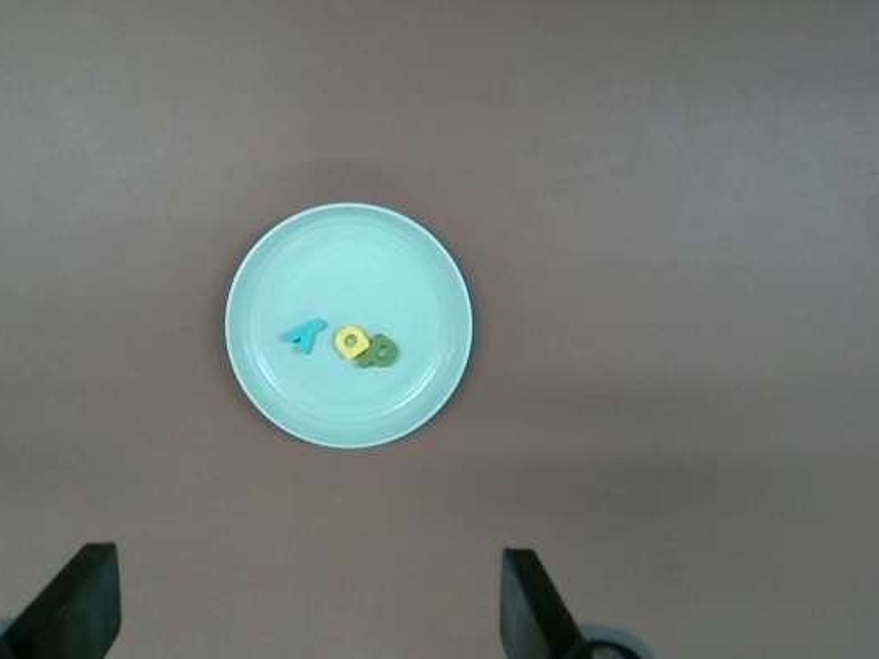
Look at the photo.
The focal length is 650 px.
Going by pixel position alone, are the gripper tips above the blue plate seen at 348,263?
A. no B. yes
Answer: A. no
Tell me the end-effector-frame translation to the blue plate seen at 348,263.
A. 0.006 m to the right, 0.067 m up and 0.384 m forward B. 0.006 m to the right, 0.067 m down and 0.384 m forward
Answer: A. 0.006 m to the right, 0.067 m up and 0.384 m forward
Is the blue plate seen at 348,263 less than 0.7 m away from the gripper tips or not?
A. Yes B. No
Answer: A. Yes
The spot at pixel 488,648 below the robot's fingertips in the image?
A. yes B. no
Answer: A. yes
